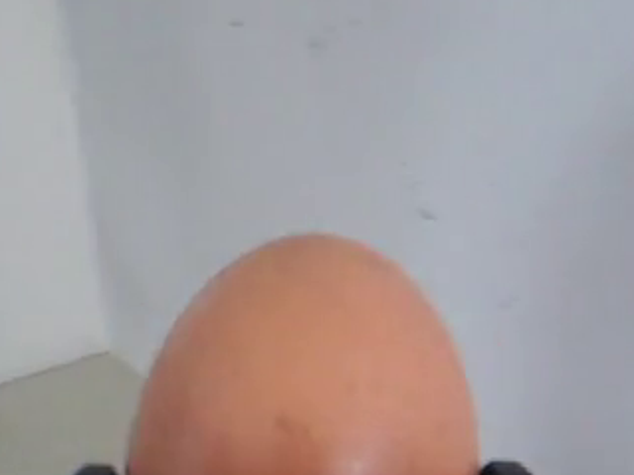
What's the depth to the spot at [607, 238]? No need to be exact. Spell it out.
fifty-one centimetres
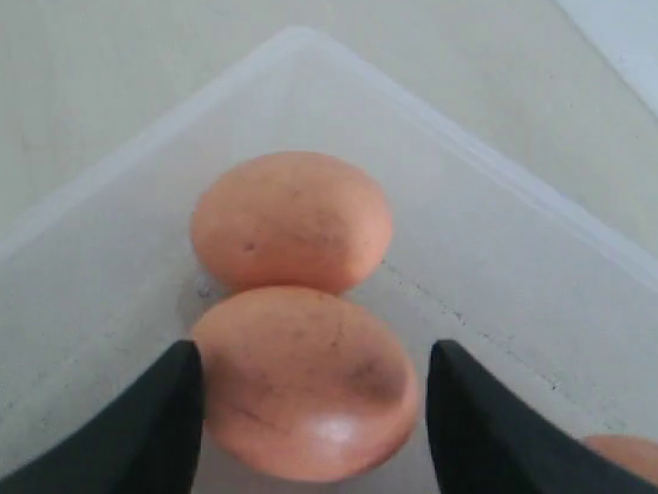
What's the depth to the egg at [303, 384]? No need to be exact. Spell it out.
eleven centimetres
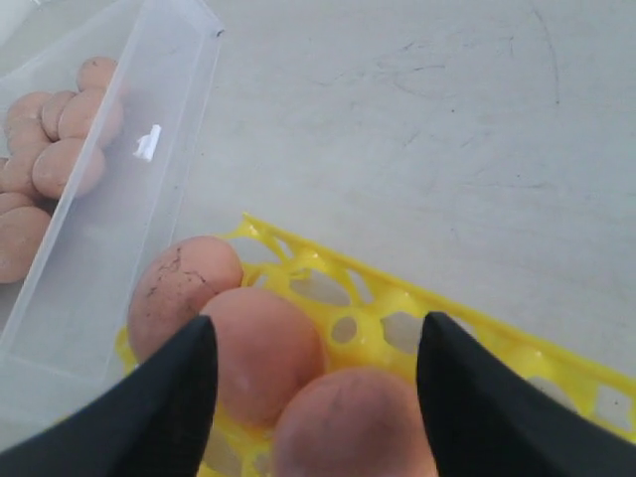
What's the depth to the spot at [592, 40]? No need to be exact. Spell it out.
twenty-three centimetres
